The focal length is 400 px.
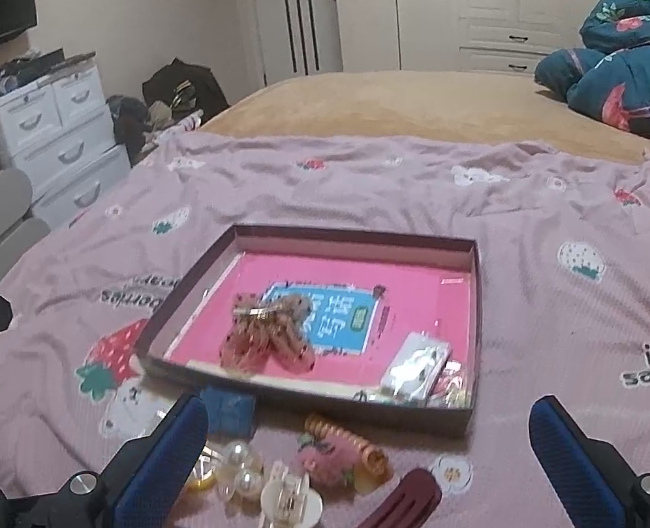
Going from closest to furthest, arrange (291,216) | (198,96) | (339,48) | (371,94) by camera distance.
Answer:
(291,216) < (371,94) < (198,96) < (339,48)

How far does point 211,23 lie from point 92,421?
3.14 metres

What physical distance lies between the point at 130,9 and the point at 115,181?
1.24 m

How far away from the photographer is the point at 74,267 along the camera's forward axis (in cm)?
53.7

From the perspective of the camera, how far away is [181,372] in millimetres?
323

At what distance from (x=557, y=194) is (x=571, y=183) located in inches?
2.30

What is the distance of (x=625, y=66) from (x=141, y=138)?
1.90 metres

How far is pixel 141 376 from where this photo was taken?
362 millimetres

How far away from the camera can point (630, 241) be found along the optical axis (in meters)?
0.41

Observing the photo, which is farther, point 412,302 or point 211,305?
point 211,305

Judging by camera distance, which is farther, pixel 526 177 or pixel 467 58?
pixel 467 58

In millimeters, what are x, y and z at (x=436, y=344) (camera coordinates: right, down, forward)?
(97, 70, 338)

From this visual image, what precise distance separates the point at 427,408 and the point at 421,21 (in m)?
2.67

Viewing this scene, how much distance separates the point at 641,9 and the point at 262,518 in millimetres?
1592

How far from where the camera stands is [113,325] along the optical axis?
42.9 centimetres

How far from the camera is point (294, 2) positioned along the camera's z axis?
2.82 metres

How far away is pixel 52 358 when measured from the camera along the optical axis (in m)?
0.39

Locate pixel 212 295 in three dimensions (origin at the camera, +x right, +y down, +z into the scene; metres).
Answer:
(-0.132, 0.035, 0.456)

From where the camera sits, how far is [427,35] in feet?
7.50

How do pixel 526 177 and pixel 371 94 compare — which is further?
pixel 371 94

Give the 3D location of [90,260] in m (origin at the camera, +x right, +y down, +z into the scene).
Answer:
(-0.366, -0.011, 0.546)

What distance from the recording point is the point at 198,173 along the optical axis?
74.5 cm

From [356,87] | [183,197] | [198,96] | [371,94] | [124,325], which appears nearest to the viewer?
[124,325]
